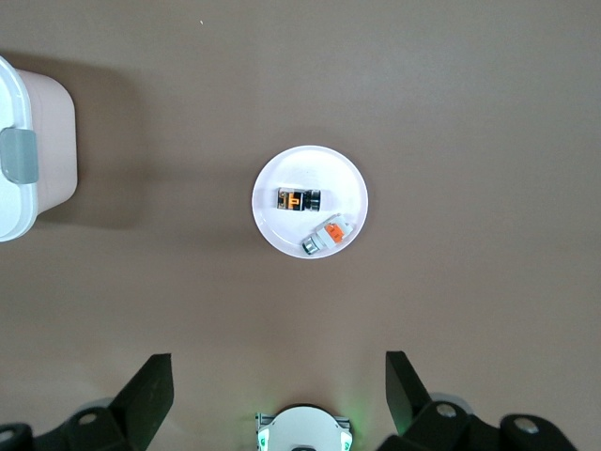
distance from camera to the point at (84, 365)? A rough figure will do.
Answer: Relative to the camera, the point at (84, 365) sits at a depth of 0.70 meters.
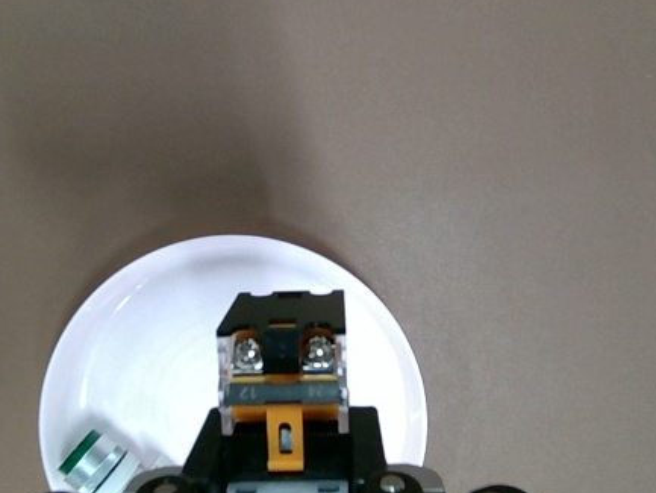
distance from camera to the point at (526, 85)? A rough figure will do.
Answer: Relative to the camera, the point at (526, 85) sits at a depth of 0.29 meters.
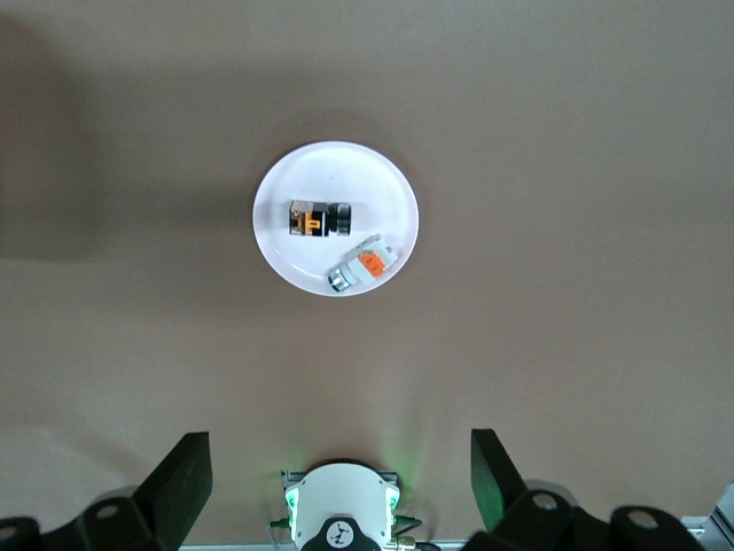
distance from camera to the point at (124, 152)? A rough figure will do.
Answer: Relative to the camera, the point at (124, 152) sits at a depth of 0.47 meters.
